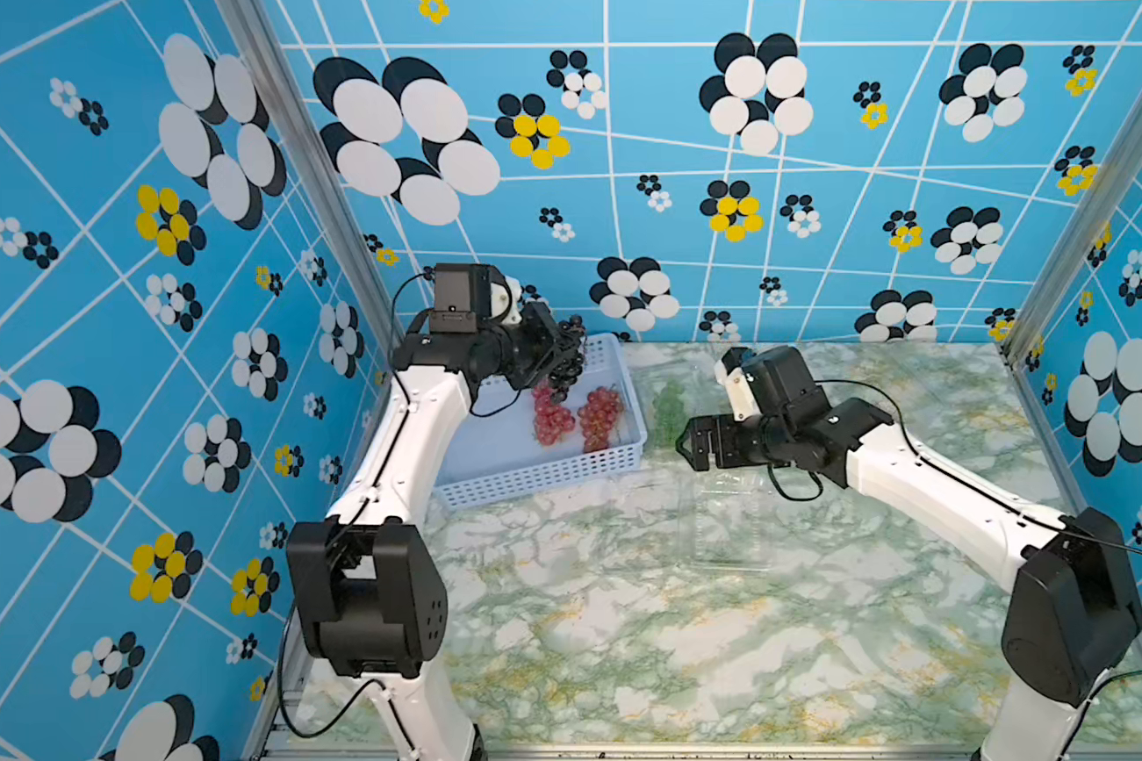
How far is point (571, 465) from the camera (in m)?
0.991
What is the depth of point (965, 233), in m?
1.077
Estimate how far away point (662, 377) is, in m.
1.182
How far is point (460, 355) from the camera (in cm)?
61.9
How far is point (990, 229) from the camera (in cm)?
106.9
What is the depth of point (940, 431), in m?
1.107
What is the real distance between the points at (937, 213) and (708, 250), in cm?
37.6
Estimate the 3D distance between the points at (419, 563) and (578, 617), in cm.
45.6
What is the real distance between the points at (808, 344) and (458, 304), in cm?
75.2
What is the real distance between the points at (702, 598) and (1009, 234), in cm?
78.2
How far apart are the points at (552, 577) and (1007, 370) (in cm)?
89.5
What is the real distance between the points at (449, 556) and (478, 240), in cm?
52.1
